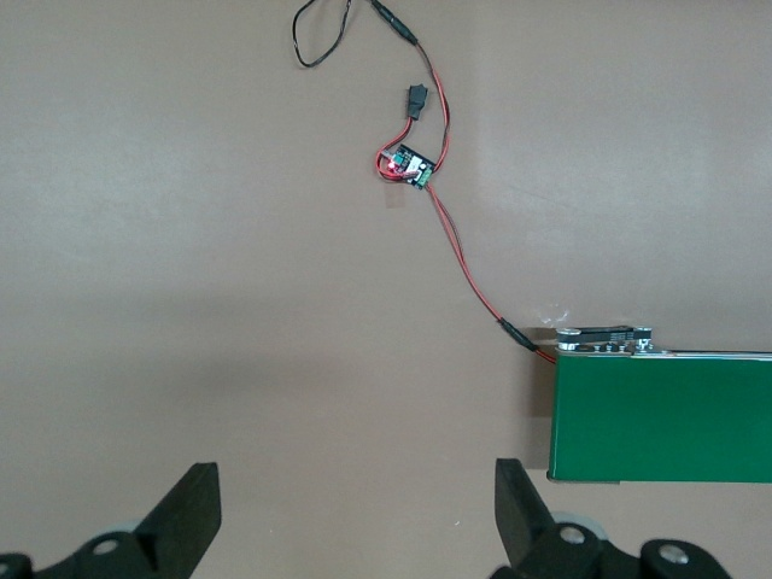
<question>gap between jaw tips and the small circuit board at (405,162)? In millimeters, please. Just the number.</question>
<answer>444</answer>
